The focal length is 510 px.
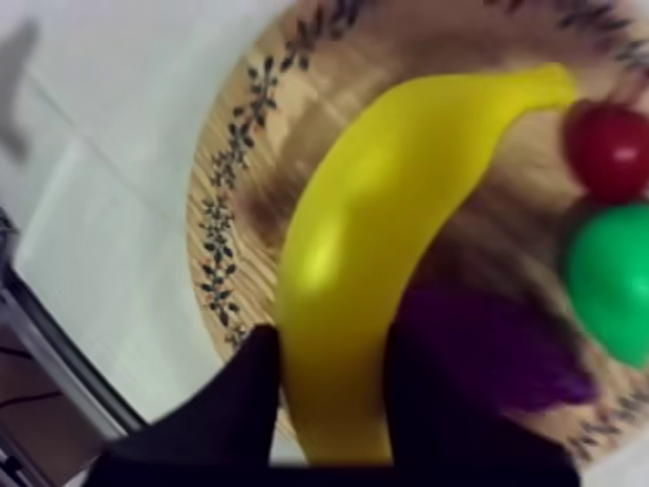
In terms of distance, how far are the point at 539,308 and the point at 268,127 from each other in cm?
17.4

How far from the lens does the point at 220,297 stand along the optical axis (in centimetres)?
29.0

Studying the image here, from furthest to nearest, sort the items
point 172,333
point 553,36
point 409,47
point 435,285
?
point 172,333
point 435,285
point 409,47
point 553,36

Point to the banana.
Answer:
(382, 233)

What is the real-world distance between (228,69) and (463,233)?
159 mm

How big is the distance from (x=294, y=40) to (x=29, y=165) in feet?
0.759

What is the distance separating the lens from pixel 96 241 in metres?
0.326

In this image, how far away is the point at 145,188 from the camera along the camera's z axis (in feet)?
1.000

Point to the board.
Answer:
(233,194)

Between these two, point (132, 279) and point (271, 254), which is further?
point (132, 279)

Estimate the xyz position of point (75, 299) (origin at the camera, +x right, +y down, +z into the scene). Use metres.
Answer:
(-0.187, 0.042, 0.344)

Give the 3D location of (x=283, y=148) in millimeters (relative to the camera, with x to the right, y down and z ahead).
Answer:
(-22, -51, 267)

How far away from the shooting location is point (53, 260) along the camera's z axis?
1.128ft

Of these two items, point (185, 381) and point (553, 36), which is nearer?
point (553, 36)

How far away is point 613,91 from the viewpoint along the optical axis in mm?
209

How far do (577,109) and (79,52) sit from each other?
313mm

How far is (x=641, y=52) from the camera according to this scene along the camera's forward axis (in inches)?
7.75

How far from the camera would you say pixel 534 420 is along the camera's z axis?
25.4cm

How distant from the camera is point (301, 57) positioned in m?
0.252
